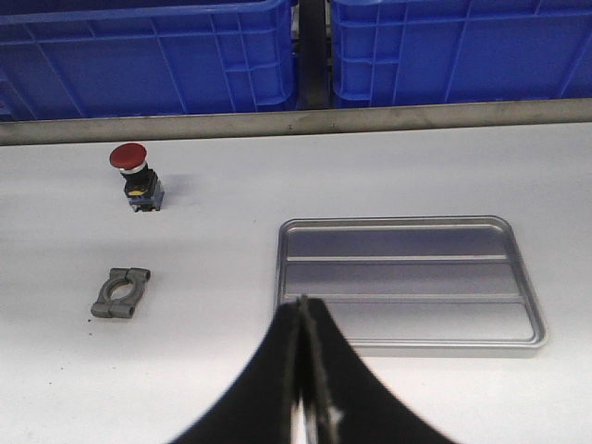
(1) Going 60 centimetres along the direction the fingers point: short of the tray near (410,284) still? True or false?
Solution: False.
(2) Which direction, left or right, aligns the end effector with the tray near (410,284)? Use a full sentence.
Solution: Aligning the TCP with the tray near (410,284) requires a shift to the right.
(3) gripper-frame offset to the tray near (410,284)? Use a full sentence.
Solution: Using the gripper's own axes, the move from the fingertips to the tray near (410,284) is 10.5 centimetres right, 14.4 centimetres down and 28.1 centimetres forward.
